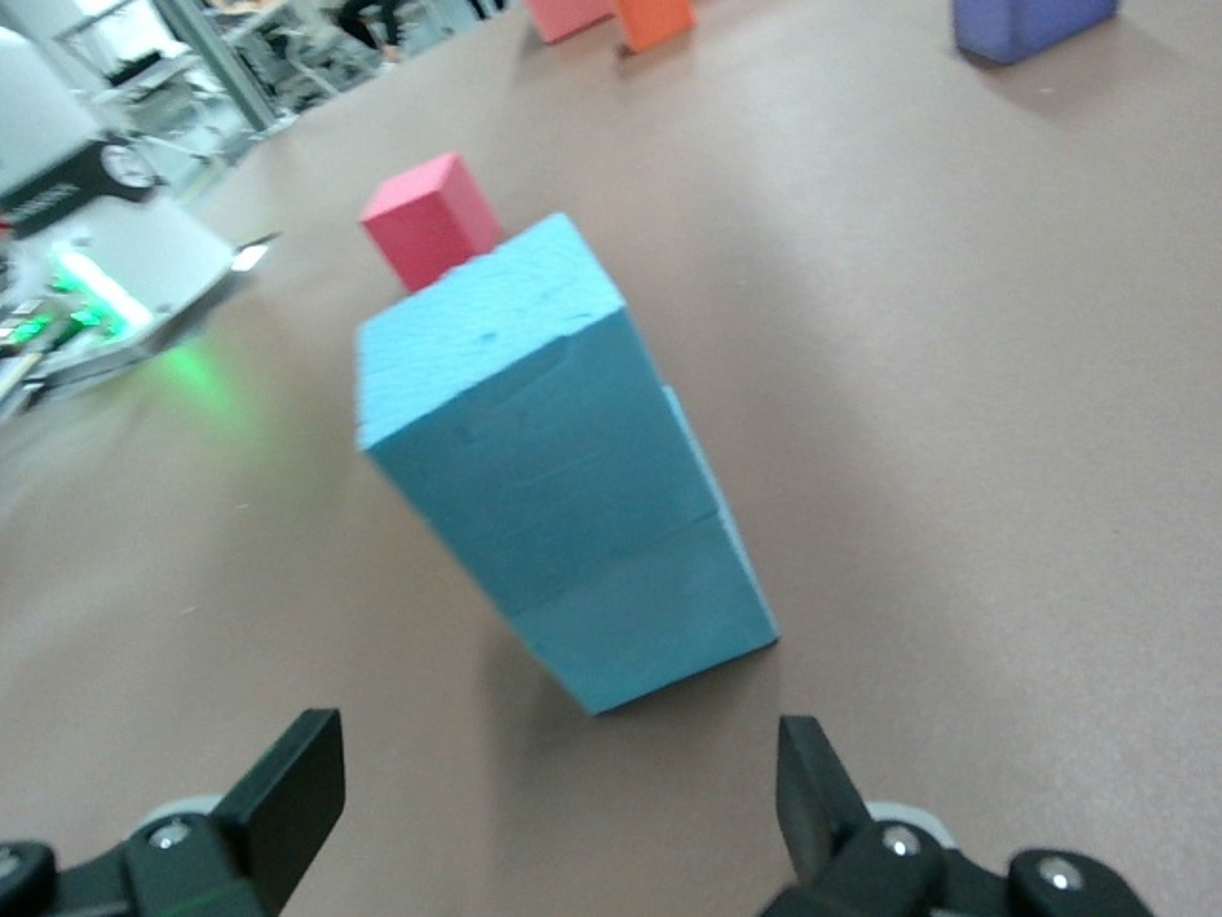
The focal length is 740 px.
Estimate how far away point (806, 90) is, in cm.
48.4
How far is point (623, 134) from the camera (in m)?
0.559
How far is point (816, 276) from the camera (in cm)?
33.7
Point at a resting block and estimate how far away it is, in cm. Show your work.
Location: (430, 220)
Endpoints: (380, 248), (480, 192)
Size in pixels = sqrt((480 - 380)**2 + (248 - 192)**2) = 115 px
Physical size ~ 7.9 cm
Distance from the camera = focal length * physical size / size in pixels = 740 * 7.9 / 115 = 50.8 cm
